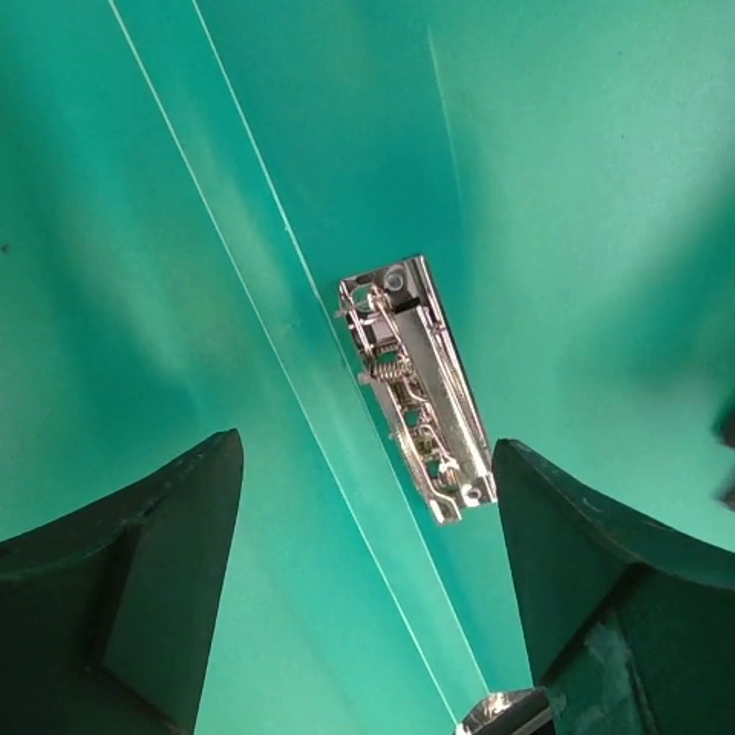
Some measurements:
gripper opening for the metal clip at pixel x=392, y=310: 3.1 cm.
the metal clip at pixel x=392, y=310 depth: 19.7 cm.
